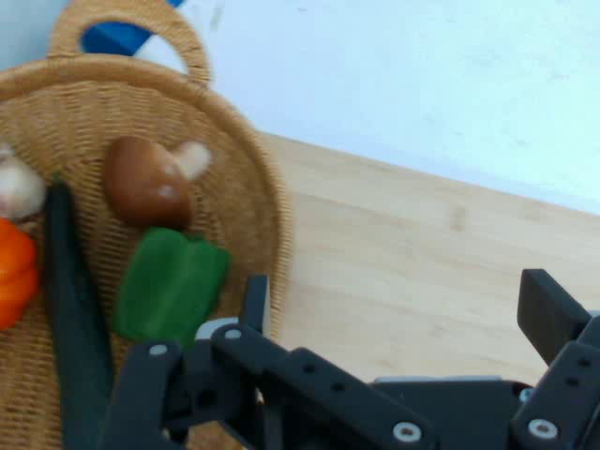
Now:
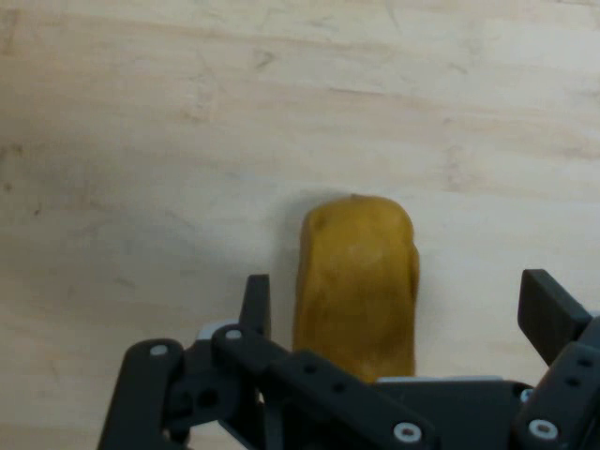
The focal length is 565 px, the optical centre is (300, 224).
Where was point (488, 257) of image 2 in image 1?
out of view
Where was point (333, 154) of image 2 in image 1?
hidden
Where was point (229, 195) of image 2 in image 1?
hidden
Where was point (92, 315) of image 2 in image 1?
out of view
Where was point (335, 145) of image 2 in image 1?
hidden
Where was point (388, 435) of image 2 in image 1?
on the gripper
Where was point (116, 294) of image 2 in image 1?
out of view
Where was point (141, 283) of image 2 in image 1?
out of view
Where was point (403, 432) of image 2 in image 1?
on the gripper
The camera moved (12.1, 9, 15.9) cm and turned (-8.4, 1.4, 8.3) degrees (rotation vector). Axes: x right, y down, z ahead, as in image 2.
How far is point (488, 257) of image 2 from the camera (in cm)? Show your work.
Same point in image 1: out of view, so can't triangulate
Depth by eye ~ 27.8 cm
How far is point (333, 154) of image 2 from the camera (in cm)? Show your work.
Same point in image 1: hidden, so can't triangulate
Depth by eye ~ 28.2 cm
